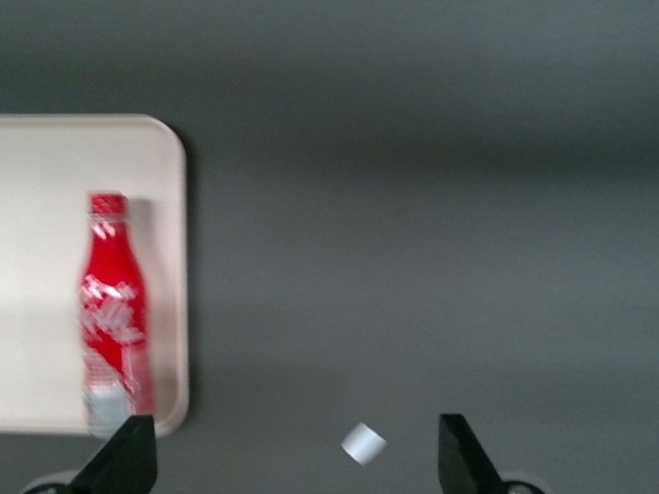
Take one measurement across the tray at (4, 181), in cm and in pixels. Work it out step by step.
Physical size ~ 27.7 cm
Opposite edges: (52, 116), (52, 433)
Apparent size = 433 - 116 = 317 px
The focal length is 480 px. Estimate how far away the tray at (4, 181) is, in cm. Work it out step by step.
Depth = focal length * physical size / apparent size = 480 * 27.7 / 317 = 41.9 cm
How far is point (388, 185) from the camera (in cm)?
40.7
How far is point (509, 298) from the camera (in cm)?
40.8
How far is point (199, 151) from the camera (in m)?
0.41
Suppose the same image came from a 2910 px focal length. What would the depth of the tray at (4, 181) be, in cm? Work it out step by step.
Depth = focal length * physical size / apparent size = 2910 * 27.7 / 317 = 254.3 cm
